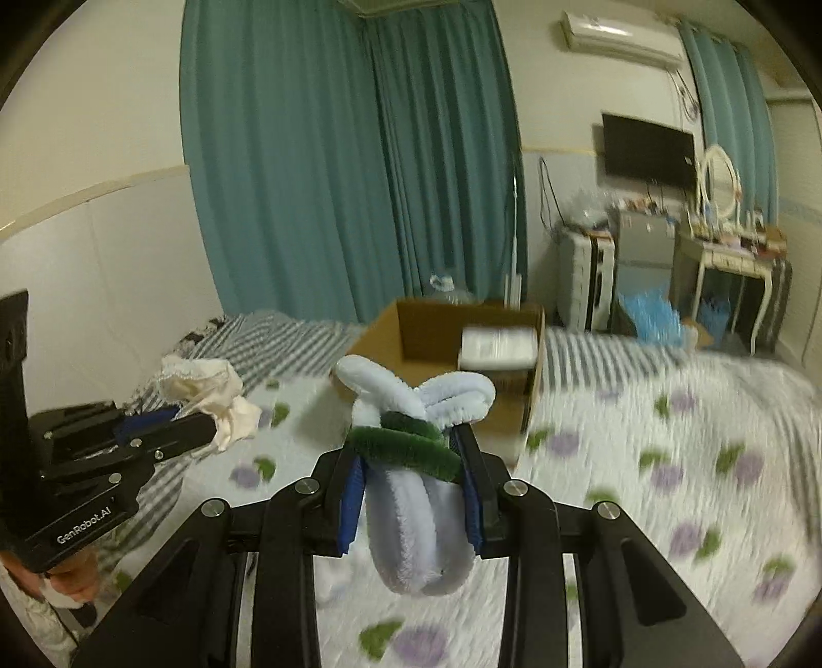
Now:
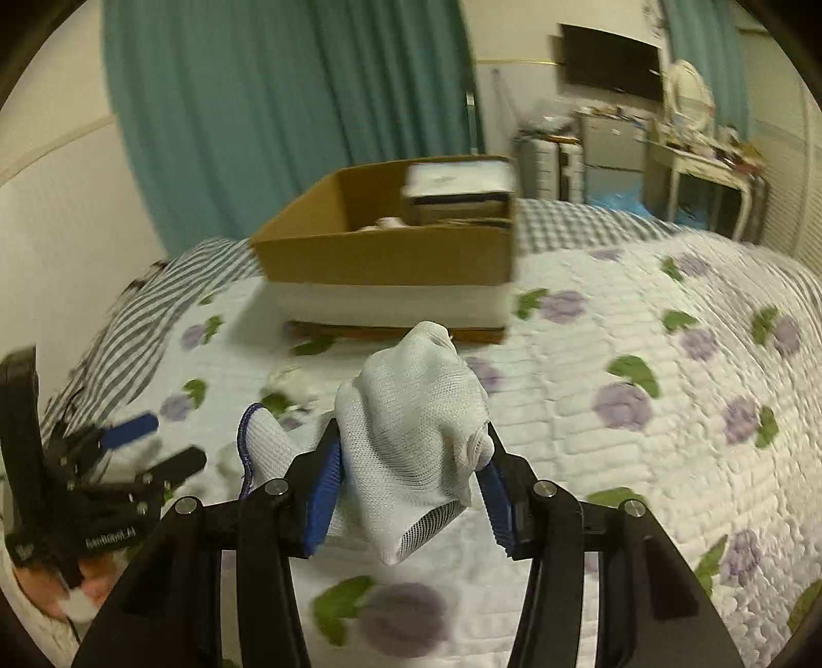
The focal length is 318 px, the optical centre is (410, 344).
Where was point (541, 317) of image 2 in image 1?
[545, 450]
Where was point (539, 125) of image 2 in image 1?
[577, 219]
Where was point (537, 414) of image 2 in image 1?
hidden
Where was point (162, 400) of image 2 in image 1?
[232, 467]
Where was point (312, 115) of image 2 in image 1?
[367, 189]
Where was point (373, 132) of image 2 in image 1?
[422, 212]
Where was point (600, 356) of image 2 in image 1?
[582, 486]
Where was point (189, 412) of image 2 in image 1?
[259, 485]
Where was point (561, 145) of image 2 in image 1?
[597, 242]
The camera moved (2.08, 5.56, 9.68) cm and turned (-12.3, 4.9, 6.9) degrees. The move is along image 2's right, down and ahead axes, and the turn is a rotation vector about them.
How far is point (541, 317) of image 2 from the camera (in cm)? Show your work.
Match in image 1: (545, 450)
Lens distortion: too large to triangulate
Estimated depth ≈ 26.8 cm
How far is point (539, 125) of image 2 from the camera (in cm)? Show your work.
Match in image 1: (577, 219)
Lens distortion: too large to triangulate
Estimated depth ≈ 129.1 cm
